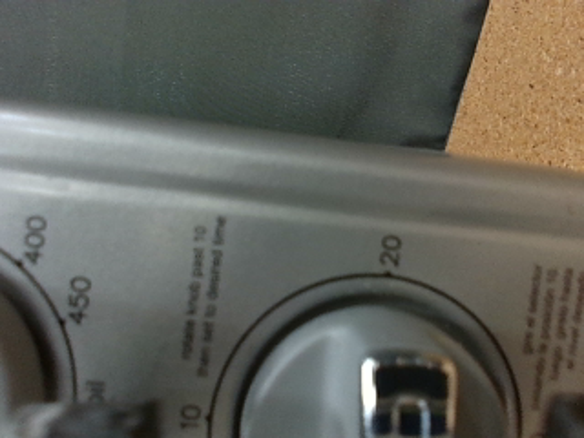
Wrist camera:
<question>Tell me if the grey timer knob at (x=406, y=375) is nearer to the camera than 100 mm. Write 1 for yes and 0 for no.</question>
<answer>1</answer>
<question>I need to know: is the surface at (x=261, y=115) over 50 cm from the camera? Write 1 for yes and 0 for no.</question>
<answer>0</answer>
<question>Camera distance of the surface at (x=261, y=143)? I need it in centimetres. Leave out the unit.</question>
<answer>7.6</answer>
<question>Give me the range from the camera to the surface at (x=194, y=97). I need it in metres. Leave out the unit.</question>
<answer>0.336</answer>
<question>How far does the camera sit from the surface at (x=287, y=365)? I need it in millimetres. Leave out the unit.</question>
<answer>73</answer>
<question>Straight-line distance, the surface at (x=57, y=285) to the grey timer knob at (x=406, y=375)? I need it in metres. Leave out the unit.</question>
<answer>0.046</answer>
